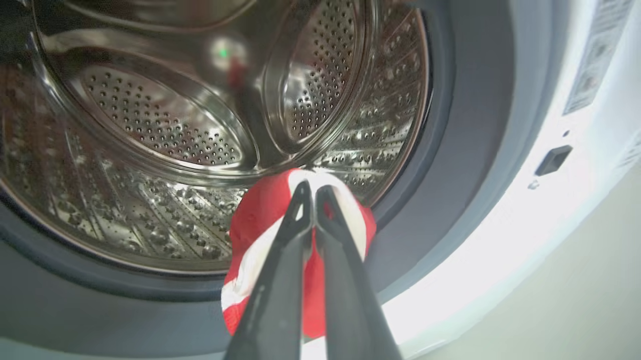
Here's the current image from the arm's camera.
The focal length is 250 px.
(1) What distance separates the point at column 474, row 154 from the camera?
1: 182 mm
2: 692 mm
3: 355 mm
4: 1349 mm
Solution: 1
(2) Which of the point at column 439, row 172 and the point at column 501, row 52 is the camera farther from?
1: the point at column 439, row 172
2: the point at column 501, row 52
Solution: 1
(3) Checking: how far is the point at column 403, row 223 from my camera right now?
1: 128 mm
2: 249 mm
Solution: 2
